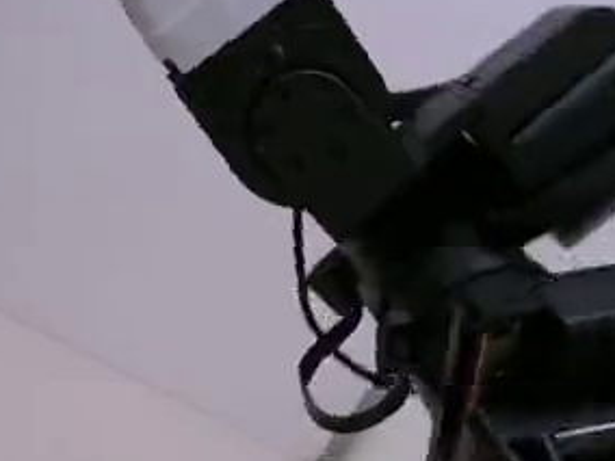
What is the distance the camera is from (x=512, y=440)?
225 mm

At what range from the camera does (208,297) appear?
892 mm

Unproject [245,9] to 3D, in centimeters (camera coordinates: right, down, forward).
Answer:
(-2.0, -6.7, 26.9)

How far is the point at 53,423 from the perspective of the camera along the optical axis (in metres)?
0.73

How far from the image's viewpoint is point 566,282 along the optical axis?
0.24 metres

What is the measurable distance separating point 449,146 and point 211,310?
2.072 feet

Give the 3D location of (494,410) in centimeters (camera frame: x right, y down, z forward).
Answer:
(5.0, 4.9, 23.6)

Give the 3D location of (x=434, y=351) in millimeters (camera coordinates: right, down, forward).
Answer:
(38, 38, 268)

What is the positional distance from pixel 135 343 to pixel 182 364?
2.30 inches

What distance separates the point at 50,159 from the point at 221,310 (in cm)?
23.7

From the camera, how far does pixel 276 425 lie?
0.95 m

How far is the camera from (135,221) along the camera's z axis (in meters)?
0.85

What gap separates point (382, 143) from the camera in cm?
28.1

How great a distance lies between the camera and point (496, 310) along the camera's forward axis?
230 mm

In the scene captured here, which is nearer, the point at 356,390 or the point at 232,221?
the point at 232,221

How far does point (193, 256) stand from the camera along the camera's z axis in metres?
0.88

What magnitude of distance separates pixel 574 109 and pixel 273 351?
681mm

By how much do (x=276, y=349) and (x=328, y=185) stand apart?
2.163 ft
